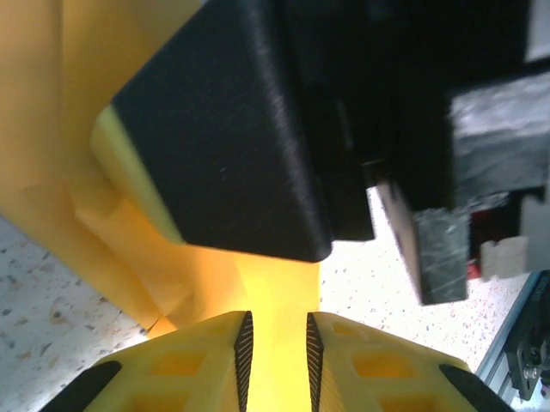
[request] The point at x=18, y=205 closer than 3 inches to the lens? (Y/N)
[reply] N
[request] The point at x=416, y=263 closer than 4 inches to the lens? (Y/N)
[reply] Y
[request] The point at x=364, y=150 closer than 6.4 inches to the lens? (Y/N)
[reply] Y
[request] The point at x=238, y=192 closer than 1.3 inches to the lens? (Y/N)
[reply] N
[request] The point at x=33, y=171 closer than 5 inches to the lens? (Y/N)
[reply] Y
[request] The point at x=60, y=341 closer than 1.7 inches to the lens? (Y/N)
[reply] N
